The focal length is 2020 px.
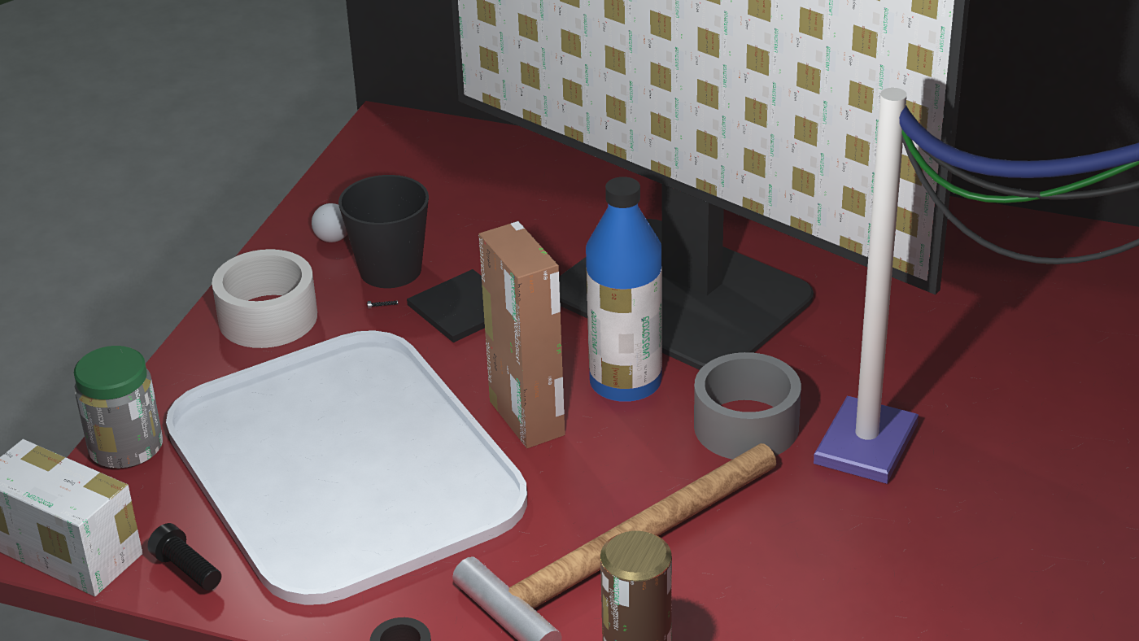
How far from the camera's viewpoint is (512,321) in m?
1.732

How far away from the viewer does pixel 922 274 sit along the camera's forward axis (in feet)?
5.758

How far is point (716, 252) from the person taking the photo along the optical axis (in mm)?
1945

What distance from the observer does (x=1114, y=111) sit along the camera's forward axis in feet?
6.521

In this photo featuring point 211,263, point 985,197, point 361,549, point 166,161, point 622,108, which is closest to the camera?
point 985,197

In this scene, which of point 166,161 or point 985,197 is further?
point 166,161

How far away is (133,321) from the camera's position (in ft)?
10.503

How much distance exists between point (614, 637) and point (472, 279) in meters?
0.567

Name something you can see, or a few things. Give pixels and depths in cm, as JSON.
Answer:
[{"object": "jar", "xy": [117, 407], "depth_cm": 174.7}, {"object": "bottle", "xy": [624, 298], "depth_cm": 178.0}]

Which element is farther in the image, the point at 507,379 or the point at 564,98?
the point at 564,98

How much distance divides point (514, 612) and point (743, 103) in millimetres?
506

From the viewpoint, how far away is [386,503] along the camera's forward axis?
174.3 cm

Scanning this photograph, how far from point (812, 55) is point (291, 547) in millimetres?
606

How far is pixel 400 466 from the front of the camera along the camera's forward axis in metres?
1.782

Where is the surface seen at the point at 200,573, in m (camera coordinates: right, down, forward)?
(-0.302, 0.207, 1.652)

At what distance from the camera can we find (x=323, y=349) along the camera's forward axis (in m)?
1.913

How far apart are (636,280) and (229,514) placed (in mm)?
406

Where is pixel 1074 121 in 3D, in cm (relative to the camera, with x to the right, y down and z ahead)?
(50.2, -19.8, 200.9)
